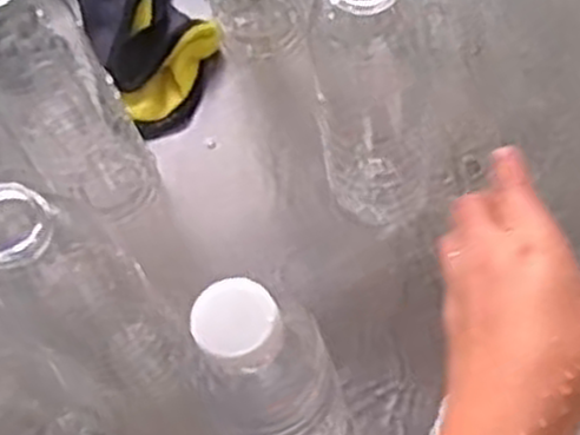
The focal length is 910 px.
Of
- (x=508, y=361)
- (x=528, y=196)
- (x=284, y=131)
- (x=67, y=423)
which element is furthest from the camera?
(x=284, y=131)

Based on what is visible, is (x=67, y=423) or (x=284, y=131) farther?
(x=284, y=131)

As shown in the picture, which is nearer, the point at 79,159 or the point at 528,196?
the point at 528,196

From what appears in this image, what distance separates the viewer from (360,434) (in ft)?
1.695

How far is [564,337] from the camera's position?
0.341 metres

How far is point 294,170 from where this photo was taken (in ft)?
1.930

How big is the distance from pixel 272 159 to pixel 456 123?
0.403 ft

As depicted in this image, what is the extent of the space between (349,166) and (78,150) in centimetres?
17.5

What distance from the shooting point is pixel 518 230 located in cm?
38.1

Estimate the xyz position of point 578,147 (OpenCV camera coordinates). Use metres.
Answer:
(0.185, -0.045, 0.569)

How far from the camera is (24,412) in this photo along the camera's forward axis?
20.40 inches

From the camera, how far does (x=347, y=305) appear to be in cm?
54.1

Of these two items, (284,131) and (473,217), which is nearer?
(473,217)

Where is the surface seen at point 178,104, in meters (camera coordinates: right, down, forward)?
(-0.070, -0.073, 0.614)

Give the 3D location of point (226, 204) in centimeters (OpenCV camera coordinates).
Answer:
(-3.8, -0.8, 60.0)

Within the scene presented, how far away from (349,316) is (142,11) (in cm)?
25.3

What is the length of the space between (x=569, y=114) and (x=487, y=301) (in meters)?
0.261

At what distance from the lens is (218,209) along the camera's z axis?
0.599 meters

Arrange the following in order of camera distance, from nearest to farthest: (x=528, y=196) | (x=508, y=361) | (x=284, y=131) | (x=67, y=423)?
1. (x=508, y=361)
2. (x=528, y=196)
3. (x=67, y=423)
4. (x=284, y=131)

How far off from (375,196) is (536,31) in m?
0.187

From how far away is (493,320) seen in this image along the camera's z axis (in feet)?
1.181

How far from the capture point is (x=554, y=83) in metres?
0.604

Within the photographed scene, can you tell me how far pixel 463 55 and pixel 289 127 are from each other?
12.8cm
